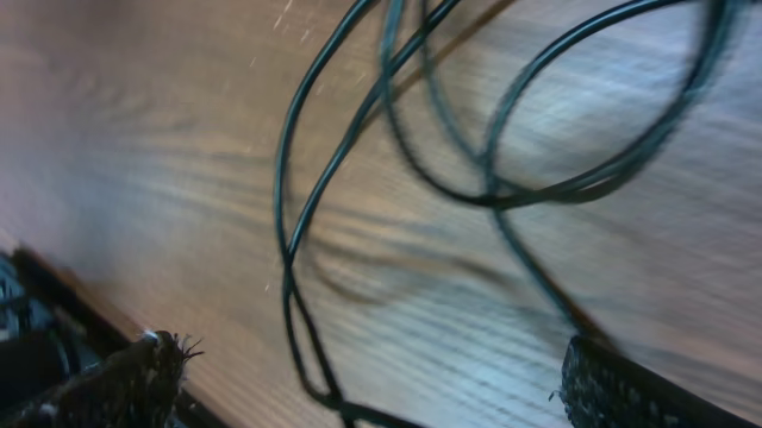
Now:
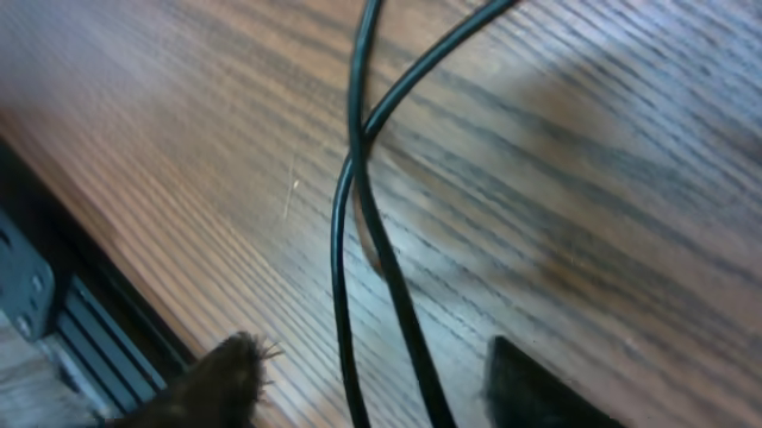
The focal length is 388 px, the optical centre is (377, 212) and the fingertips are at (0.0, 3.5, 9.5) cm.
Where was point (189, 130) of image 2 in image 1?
[201, 271]
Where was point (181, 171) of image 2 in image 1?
[201, 299]
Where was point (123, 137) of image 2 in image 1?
[163, 286]
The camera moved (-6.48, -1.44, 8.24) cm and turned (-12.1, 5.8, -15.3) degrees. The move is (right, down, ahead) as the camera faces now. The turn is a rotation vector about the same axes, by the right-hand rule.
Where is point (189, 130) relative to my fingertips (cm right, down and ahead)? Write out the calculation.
Match in image 1: (201, 271)
Lens distortion: small
Without the rotation = (201, 271) rotated by (12.1, -5.8, 15.3) degrees = (152, 134)
Parallax in x = 152 - 189 = -37 px
Pixels from centre = 152 - 377 = -225 px
Depth = (focal length × move right - pixels from centre × move ahead) / parallax = (388 × (-6.48) - (-225) × 8.24) / (-37) = (-2514.24 - (-1854)) / (-37) = -660.24 / (-37) = 17.8 cm
Right of the camera = (x - centre x) × depth / focal length = (189 - 377) × 17.8 / 388 = -8.6 cm
Down from the camera = (y - centre y) × depth / focal length = (130 - 212) × 17.8 / 388 = -3.8 cm
From the fingertips = (right, down, depth) - fingertips = (-8.6, -3.8, 17.8) - (0.0, 3.5, 9.5) = (-8.6, -7.3, 8.3) cm
Between the fingers? no
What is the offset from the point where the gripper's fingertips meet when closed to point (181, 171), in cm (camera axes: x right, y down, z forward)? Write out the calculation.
Match in image 1: (201, 299)
Lens distortion: small
Without the rotation = (201, 299) rotated by (12.1, -5.8, 15.3) degrees = (147, 162)
Parallax in x = 147 - 181 = -34 px
Pixels from centre = 147 - 377 = -230 px
Depth = (focal length × move right - pixels from centre × move ahead) / parallax = (388 × (-6.48) - (-230) × 8.24) / (-34) = (-2514.24 - (-1895.2)) / (-34) = -619.04 / (-34) = 18.2 cm
Right of the camera = (x - centre x) × depth / focal length = (181 - 377) × 18.2 / 388 = -9.2 cm
Down from the camera = (y - centre y) × depth / focal length = (171 - 212) × 18.2 / 388 = -1.9 cm
From the fingertips = (right, down, depth) - fingertips = (-9.2, -1.9, 18.2) - (0.0, 3.5, 9.5) = (-9.2, -5.4, 8.7) cm
Between the fingers? no
